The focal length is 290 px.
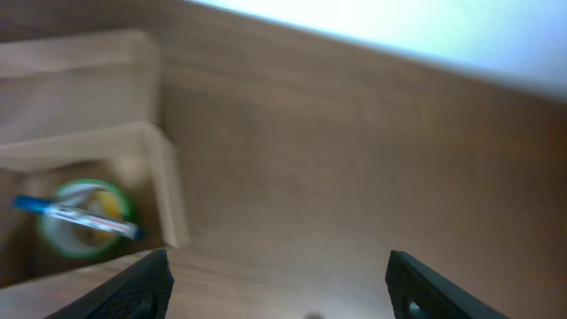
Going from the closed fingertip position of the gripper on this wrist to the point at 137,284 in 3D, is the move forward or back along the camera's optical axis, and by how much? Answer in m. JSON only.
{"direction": "back", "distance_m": 0.022}

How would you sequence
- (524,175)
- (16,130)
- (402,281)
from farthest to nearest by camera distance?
1. (524,175)
2. (16,130)
3. (402,281)

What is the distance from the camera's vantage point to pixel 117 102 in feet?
1.084

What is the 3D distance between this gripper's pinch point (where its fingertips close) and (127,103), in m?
0.310

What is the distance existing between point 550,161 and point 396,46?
0.342m

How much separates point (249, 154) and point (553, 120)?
0.564 metres

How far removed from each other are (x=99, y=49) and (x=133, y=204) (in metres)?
0.206

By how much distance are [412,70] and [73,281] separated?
60.1 cm

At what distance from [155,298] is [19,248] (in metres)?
0.389

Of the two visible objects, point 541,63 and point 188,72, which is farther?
point 541,63

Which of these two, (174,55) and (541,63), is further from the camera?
(541,63)

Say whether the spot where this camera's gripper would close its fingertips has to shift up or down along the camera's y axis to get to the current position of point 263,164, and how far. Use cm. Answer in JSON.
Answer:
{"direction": "up", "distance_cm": 2.6}

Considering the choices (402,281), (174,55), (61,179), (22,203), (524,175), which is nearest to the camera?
(402,281)

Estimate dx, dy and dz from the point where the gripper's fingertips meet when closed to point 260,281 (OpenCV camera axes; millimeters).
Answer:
(-28, 133, 298)

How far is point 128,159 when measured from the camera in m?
0.401

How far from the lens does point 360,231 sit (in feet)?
1.403

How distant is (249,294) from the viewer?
38.7 centimetres

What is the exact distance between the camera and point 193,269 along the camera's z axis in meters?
0.383

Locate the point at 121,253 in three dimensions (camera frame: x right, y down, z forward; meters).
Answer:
(-0.208, 0.124, 0.372)

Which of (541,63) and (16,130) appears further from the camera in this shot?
(541,63)

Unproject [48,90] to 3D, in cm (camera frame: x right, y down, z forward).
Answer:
(-27.8, -8.1, 33.9)

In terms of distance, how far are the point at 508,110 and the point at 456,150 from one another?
5.63 inches

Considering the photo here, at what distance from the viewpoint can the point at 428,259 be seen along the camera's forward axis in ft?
1.425

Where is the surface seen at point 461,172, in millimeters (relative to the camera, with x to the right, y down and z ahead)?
(300, 23, 475)

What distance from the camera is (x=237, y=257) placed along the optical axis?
395 mm

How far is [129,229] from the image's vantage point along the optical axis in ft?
1.149

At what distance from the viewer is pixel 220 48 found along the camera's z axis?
0.458 meters
